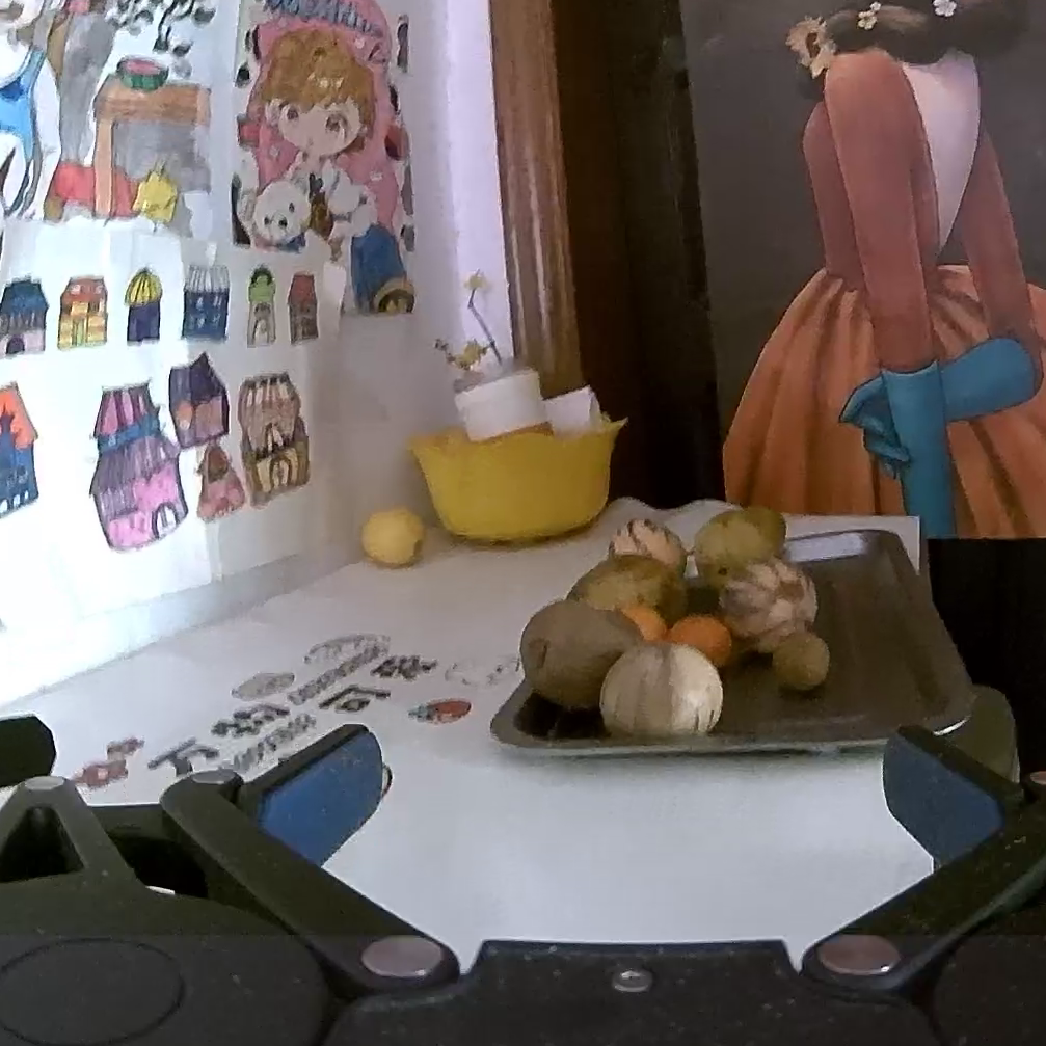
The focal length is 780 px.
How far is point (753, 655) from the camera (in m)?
0.41
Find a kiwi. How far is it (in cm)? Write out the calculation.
Location: (573, 643)
Edge pixels: (542, 696), (600, 608)
Apparent span = √((600 − 542)² + (696 − 608)²) = 105 px
True span ≈ 4.7 cm
Depth = focal length × true span ÷ apparent span = 780 × 4.7 ÷ 105 = 34.9 cm
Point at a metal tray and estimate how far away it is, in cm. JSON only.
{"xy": [896, 671], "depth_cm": 35.9}
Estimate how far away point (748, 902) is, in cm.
21.7
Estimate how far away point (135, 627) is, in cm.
46.3
